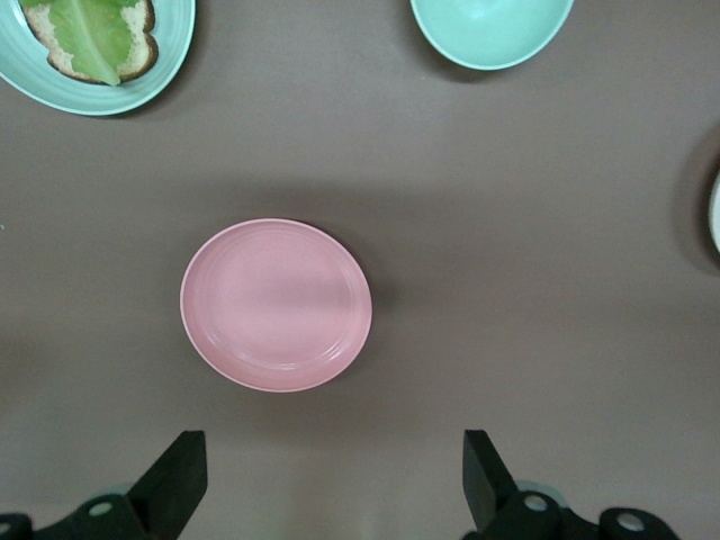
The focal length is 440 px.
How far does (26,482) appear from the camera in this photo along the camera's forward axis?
0.55m

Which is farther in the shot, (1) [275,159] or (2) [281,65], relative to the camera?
(1) [275,159]

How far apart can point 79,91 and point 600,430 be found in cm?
68.9

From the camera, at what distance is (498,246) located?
0.47 meters

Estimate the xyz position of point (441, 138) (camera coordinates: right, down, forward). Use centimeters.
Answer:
(7.7, -13.4, 42.8)

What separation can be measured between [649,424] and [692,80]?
407 mm

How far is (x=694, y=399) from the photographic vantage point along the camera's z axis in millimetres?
544

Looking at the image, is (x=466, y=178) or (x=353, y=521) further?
(x=353, y=521)

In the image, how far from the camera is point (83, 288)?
46.7 centimetres

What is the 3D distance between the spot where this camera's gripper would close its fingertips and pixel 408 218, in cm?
32.0

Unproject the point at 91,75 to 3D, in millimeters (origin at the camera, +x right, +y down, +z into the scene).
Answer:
(-219, -161, 348)

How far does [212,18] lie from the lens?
387mm

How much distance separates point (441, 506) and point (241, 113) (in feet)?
1.79

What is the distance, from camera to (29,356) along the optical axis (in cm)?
49.0

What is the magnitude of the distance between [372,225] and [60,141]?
314 mm

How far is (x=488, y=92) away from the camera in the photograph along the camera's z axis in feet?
1.36

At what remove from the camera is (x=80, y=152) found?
0.42 m

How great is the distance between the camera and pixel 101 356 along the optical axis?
19.47 inches

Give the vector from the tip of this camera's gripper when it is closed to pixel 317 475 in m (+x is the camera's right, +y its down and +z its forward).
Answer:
(-0.049, 0.197, 0.398)

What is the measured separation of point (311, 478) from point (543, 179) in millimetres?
458

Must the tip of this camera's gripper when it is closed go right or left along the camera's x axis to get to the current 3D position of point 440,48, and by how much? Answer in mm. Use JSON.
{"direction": "right", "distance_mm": 73}

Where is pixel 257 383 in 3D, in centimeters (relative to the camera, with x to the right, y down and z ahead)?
(-12.0, 12.2, 49.1)

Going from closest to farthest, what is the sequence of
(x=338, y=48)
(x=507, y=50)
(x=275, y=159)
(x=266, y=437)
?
(x=507, y=50) < (x=338, y=48) < (x=275, y=159) < (x=266, y=437)

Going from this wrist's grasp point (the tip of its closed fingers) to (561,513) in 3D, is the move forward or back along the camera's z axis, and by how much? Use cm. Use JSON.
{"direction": "back", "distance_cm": 6.4}

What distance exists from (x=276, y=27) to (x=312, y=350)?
32.9cm

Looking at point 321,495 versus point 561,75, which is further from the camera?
point 321,495

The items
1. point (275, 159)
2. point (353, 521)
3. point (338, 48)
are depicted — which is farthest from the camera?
point (353, 521)
